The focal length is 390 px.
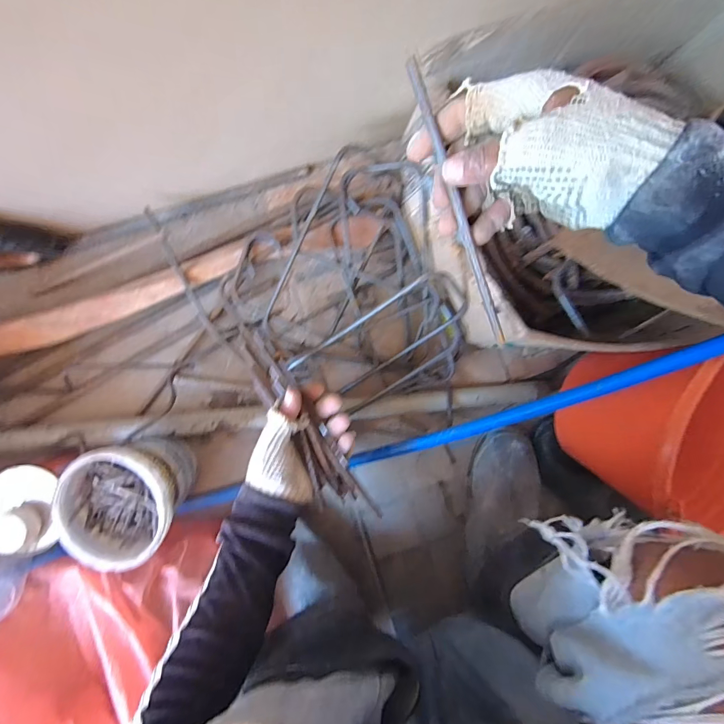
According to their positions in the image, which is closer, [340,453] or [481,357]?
[340,453]

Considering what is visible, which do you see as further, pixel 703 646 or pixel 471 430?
pixel 471 430

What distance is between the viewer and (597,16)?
17.18 inches

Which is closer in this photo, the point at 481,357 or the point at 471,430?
the point at 471,430

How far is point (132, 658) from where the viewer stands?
415 millimetres

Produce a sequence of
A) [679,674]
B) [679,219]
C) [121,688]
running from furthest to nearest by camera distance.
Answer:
[121,688] > [679,219] > [679,674]

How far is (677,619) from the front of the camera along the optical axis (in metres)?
0.18

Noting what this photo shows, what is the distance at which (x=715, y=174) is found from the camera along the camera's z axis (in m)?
0.20

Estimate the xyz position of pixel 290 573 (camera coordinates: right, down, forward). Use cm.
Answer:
(-9.5, 27.6, 49.6)

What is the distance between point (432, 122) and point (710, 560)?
30.3 centimetres

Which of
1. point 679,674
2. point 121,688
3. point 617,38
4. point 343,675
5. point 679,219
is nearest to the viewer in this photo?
point 679,674

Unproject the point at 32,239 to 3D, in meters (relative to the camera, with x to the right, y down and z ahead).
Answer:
(-0.396, -0.145, 0.447)

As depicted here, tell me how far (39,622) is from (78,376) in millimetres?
304

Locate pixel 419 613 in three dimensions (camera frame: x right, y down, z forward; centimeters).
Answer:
(8.5, 38.4, 58.9)

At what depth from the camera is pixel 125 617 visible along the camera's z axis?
16.68 inches

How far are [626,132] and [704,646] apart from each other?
0.24m

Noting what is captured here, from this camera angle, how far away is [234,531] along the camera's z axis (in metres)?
0.38

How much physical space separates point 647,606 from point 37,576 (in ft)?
2.03

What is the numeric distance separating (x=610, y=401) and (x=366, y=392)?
11.23 inches

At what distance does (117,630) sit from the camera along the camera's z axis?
417 mm

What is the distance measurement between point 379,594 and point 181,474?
0.34 m

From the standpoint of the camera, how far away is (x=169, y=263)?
1.565 feet

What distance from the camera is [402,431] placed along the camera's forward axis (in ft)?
1.90
